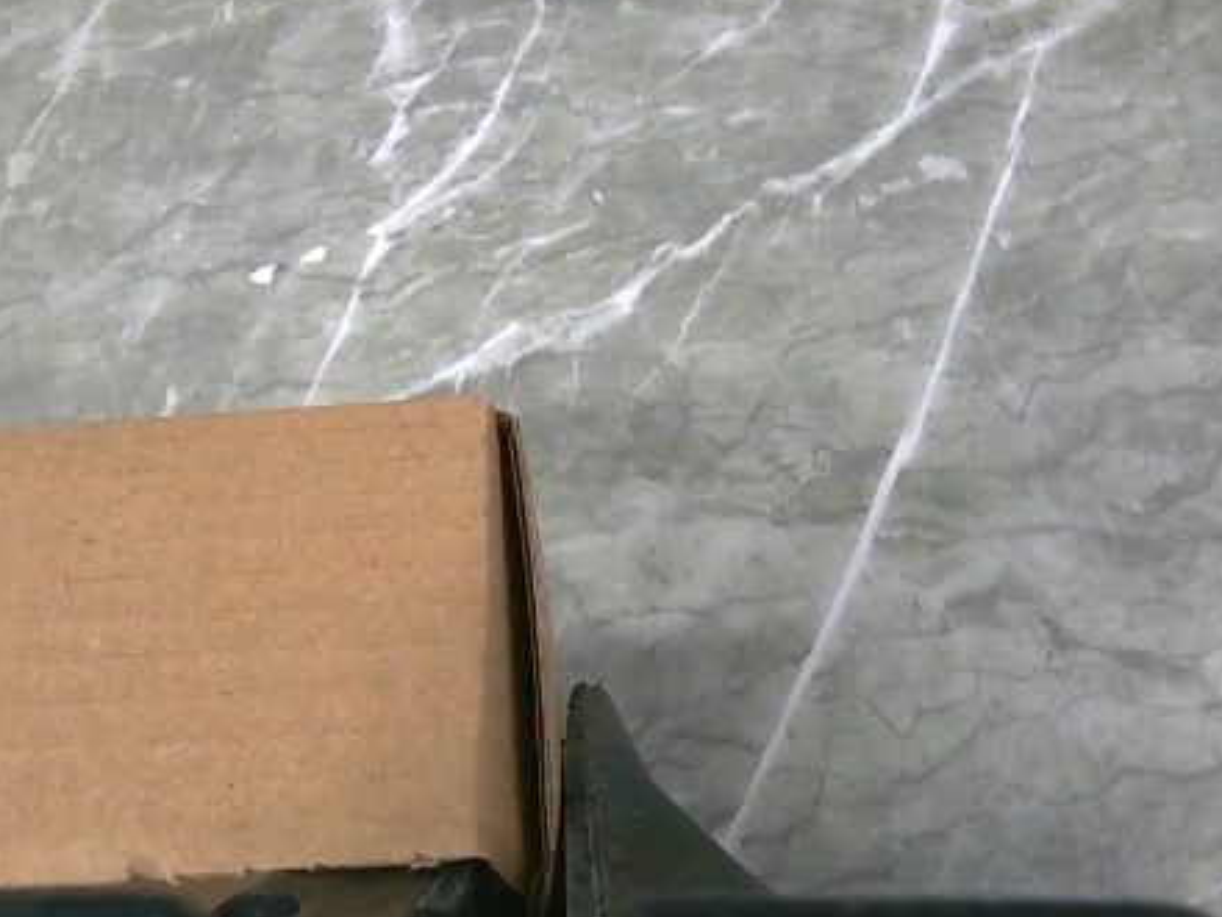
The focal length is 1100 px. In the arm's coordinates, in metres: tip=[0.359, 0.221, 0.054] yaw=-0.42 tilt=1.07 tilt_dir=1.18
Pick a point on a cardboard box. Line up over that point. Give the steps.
Cardboard box: pixel (187, 646)
Going straight down, the gripper lands at: (547, 713)
Gap right in the picture ≈ -0.026 m
Gap up in the picture ≈ 0.002 m
Picture right, in the arm's axes = (cos(yaw), sin(yaw)) = (cos(-0.42), sin(-0.42)) = (0.913, -0.408)
Picture up, in the arm's axes = (-sin(yaw), cos(yaw)) = (0.408, 0.913)
Move = gap right × picture right + gap up × picture up = -0.026 × (0.913, -0.408) + 0.002 × (0.408, 0.913) = (-0.023, 0.012) m
Goal = tip + move = (0.359, 0.221) + (-0.023, 0.012) = (0.336, 0.233) m
Distance to move = √((-0.023)² + 0.012²) = 0.026 m
Lined up to begin with (within 0.02 m)? 0.026 ≥ 0.02, so no
